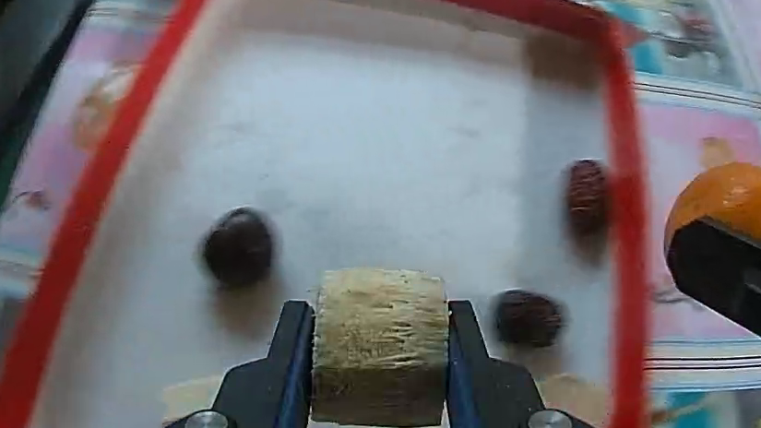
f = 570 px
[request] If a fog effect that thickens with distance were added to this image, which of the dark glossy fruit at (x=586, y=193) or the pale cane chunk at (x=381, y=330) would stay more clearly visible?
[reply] the pale cane chunk
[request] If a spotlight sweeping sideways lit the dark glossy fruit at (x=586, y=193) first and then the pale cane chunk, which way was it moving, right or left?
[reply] left
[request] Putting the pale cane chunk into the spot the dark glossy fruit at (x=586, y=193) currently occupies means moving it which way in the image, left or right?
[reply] right
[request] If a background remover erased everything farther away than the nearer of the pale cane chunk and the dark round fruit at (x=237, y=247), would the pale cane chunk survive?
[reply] yes
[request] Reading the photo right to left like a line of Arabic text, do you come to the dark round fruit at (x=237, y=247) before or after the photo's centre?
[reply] after
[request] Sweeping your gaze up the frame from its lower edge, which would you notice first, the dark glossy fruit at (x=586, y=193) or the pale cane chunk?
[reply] the pale cane chunk
